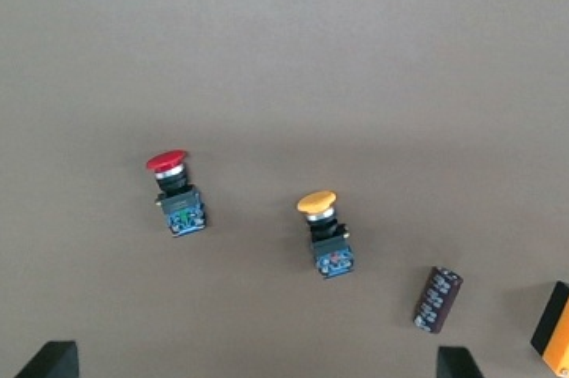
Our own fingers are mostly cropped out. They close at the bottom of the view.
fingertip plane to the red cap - 41 cm
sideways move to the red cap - left by 12 cm
